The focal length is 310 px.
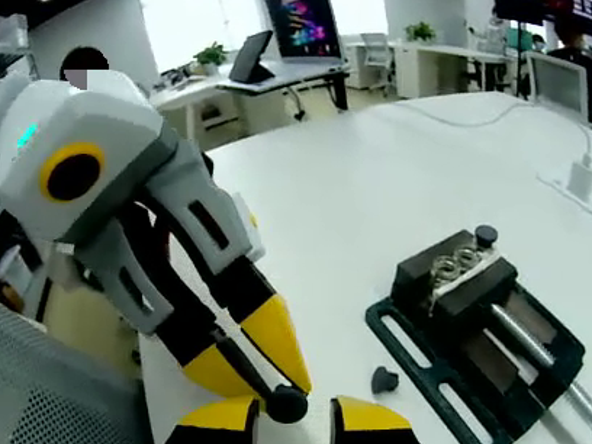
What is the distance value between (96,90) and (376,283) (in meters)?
0.241

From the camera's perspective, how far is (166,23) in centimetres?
333.9

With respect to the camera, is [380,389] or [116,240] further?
[380,389]

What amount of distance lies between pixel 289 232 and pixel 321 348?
15.0 cm

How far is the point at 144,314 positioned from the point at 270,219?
0.241 m

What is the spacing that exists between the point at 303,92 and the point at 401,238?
3.970 metres

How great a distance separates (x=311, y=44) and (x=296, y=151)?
0.454 meters

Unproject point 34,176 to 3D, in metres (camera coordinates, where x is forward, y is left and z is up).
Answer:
(0.078, 0.091, 0.019)

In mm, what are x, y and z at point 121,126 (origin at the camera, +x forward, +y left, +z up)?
(95, 63, 36)

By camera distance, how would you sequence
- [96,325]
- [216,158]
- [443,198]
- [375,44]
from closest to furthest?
[443,198]
[216,158]
[96,325]
[375,44]

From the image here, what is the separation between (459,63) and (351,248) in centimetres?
429.2

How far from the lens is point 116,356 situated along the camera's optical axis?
108.5cm

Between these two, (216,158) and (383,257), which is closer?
(383,257)

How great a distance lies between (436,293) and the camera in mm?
183

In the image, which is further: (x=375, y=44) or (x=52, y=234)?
(x=375, y=44)

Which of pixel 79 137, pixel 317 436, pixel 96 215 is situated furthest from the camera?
pixel 317 436

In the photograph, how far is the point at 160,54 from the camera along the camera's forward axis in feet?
11.610

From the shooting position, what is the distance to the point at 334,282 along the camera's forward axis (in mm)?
263

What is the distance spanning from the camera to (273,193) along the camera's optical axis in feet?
1.350

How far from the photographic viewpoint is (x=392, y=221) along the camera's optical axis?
0.325 metres

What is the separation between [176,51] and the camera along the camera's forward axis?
359.7 centimetres

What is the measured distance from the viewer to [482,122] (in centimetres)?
58.2

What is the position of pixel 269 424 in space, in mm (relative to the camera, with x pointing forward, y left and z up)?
(165, 17, -128)
